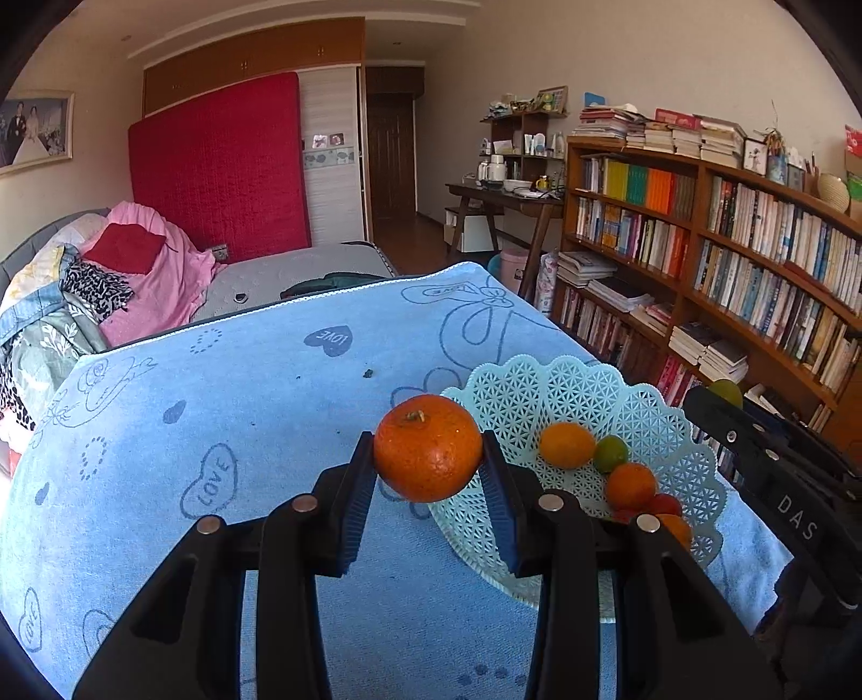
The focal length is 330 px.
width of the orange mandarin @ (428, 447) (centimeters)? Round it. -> About 4 cm, judging by the image.
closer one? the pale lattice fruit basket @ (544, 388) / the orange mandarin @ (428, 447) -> the orange mandarin
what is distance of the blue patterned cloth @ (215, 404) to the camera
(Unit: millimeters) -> That's 304 mm.
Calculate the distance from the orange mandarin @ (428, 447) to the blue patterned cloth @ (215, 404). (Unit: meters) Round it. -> The distance is about 0.31 m.
